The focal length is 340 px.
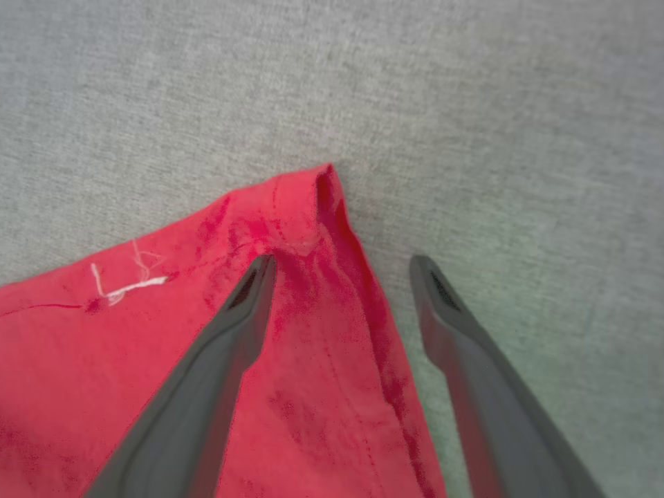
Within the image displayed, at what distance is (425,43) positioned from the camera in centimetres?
9.9

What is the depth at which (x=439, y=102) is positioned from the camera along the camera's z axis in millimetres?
99

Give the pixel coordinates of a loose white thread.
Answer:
(124, 288)

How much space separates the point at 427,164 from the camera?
101 mm

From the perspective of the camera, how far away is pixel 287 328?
0.368 feet

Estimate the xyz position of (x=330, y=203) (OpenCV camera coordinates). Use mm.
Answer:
(0, -14, 101)

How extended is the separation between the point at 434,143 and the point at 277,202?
0.165 ft

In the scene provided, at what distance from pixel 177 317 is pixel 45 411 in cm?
8.0

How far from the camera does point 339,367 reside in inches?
4.32

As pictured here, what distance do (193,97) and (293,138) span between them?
0.038 meters

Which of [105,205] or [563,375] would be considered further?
[105,205]

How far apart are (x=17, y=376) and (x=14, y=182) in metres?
0.080

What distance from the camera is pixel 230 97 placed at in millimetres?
110

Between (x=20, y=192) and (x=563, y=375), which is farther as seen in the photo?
(x=20, y=192)

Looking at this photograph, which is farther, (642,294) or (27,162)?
(27,162)

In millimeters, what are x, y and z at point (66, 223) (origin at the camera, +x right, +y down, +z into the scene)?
(-101, -10, 126)

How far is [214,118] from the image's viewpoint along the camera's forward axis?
0.366 feet

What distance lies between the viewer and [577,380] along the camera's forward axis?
0.100 meters
